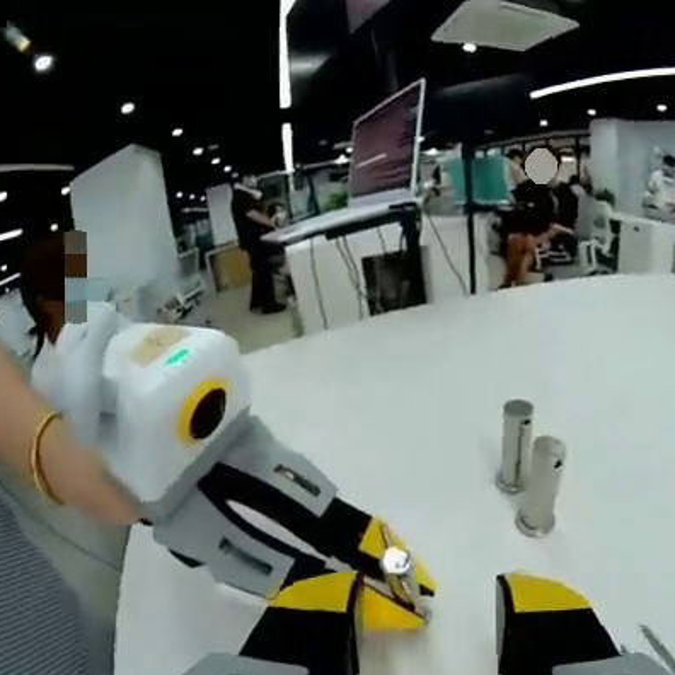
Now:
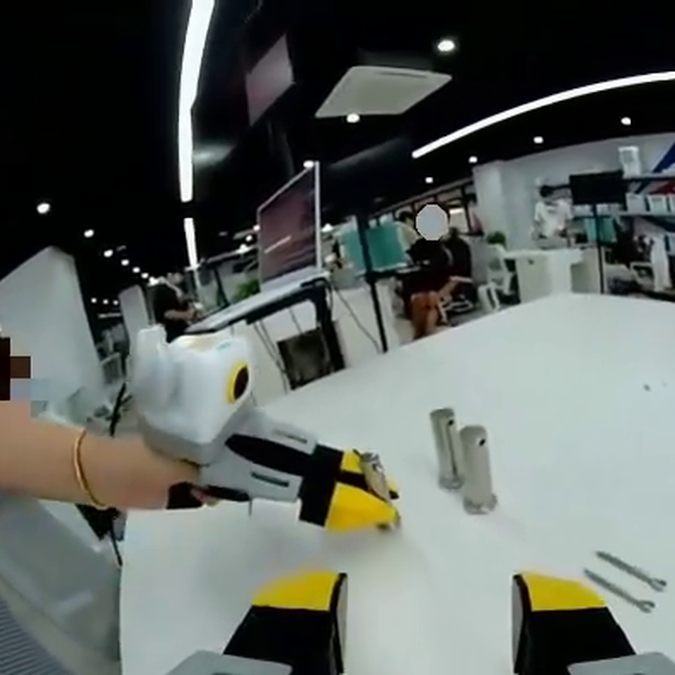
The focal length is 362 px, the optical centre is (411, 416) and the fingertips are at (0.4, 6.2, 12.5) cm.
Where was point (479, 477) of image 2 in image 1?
[542, 496]
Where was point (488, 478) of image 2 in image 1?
[552, 499]
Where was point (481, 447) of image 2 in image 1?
[555, 469]
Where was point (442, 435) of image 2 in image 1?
[513, 433]
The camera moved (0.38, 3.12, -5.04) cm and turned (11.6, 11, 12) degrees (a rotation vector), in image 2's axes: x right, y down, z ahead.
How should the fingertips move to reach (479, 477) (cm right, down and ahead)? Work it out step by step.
Same point in image 1: (542, 496)
Lens distortion: small
Corrected for the turn = (542, 496) rotated by (-11.6, -11, -12) degrees = (494, 548)
Parallax in y = 548 − 477 = 71 px
Pixels from centre = 548 − 416 = 132 px
Depth = (focal length × move down − pixels from centre × move ahead) / parallax = (362 × 3.12 − 132 × (-5.04)) / 71 = (1129.44 − (-665.28)) / 71 = 1794.72 / 71 = 25.3 cm
Right of the camera = (x − centre x) × depth / focal length = (479 − 411) × 25.3 / 362 = 4.8 cm
Down from the camera = (y − centre y) × depth / focal length = (477 − 416) × 25.3 / 362 = 4.3 cm
From the fingertips = (right, down, depth) − fingertips = (4.8, 4.3, 25.3) − (0.4, 6.2, 12.5) = (4.4, -1.9, 12.8) cm
Between the fingers? no
